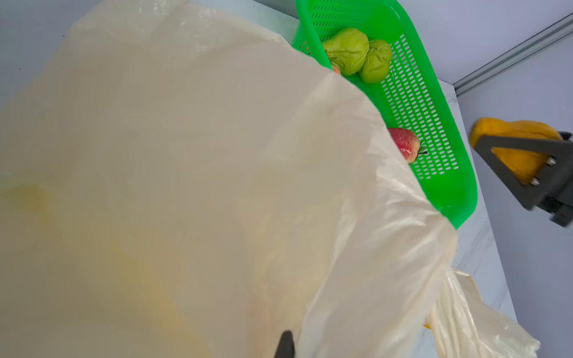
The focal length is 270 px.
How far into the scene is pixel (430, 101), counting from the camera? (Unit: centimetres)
47.8cm
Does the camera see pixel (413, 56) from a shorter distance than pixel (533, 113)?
yes
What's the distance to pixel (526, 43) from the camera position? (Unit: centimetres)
64.3cm
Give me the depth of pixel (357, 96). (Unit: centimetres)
12.4cm
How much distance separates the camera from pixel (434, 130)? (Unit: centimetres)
48.4cm
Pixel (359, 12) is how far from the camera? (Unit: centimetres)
45.4cm
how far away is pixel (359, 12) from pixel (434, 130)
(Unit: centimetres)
22.8cm
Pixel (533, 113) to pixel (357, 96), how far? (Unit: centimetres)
77.4cm
